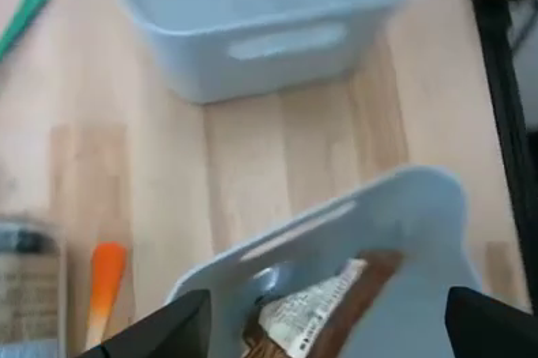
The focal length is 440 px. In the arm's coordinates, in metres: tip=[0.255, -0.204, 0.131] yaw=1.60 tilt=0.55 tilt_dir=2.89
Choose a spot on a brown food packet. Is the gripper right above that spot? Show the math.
Brown food packet: pixel (307, 340)
Where the gripper would land: (288, 306)
Offset right in the picture ~ 0.002 m
Offset up in the picture ~ -0.011 m
Picture right, in the arm's axes = (cos(yaw), sin(yaw)) = (cos(1.60), sin(1.60)) = (-0.029, 1.000)
Picture up, in the arm's axes = (-sin(yaw), cos(yaw)) = (-1.000, -0.029)
Move = offset right * picture right + offset up * picture up = 0.002 * (-0.029, 1.000) + (-0.011) * (-1.000, -0.029) = (0.011, 0.002) m
Target = tip + move = (0.255, -0.204) + (0.011, 0.002) = (0.266, -0.202) m
Distance to move = sqrt(0.011**2 + 0.002**2) = 0.011 m
Lined up (within 0.02 m)? 0.011 < 0.02, so yes
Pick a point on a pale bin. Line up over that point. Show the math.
Pale bin: pixel (436, 211)
Where the gripper would land: (288, 306)
Offset right in the picture ~ 0.071 m
Offset up in the picture ~ 0.043 m
Picture right, in the arm's axes = (cos(yaw), sin(yaw)) = (cos(1.60), sin(1.60)) = (-0.029, 1.000)
Picture up, in the arm's axes = (-sin(yaw), cos(yaw)) = (-1.000, -0.029)
Move = offset right * picture right + offset up * picture up = 0.071 * (-0.029, 1.000) + 0.043 * (-1.000, -0.029) = (-0.045, 0.070) m
Target = tip + move = (0.255, -0.204) + (-0.045, 0.070) = (0.210, -0.134) m
Distance to move = sqrt((-0.045)**2 + 0.070**2) = 0.083 m
Lined up before the move (within 0.02 m)? 0.083 >= 0.02, so no
